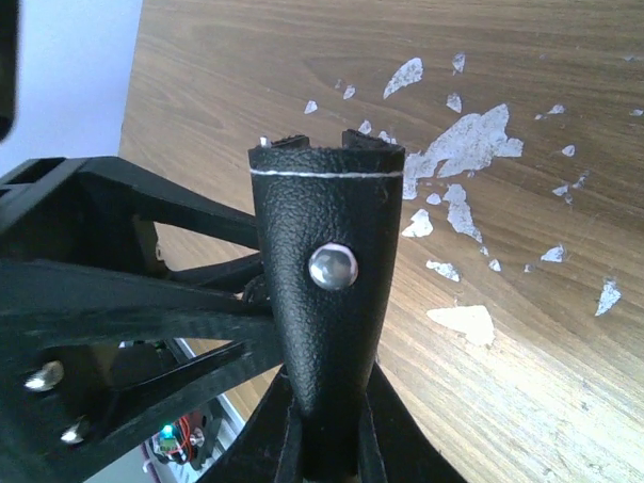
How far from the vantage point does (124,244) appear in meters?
0.15

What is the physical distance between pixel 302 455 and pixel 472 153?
16.1 centimetres

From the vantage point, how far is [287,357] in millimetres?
67

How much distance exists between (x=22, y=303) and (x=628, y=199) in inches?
7.43

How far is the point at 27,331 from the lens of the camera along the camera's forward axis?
0.296 feet

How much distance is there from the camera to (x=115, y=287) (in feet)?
0.33

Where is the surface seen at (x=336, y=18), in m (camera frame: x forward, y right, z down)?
(0.258, 0.009, -0.139)

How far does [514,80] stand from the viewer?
179 mm

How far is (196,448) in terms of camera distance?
366 mm

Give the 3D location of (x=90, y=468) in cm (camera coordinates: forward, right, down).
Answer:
(11.5, -6.4, 6.3)

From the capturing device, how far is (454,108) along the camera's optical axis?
200 millimetres

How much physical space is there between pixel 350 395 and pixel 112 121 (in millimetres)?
598

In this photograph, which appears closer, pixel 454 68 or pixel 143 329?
pixel 143 329

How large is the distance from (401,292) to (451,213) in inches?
1.97

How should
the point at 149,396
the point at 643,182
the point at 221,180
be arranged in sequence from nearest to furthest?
the point at 149,396 < the point at 643,182 < the point at 221,180

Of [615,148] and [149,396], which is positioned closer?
[149,396]

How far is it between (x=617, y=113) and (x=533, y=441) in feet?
0.44

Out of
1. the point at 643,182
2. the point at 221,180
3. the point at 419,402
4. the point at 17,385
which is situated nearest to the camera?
the point at 17,385

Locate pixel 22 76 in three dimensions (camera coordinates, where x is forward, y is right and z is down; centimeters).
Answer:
(48.2, -34.6, -19.1)

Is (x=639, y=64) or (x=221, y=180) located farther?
(x=221, y=180)

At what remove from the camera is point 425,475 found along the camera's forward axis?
0.05 metres

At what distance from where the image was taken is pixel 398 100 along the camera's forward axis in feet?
0.74

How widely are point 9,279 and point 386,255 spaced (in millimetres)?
86
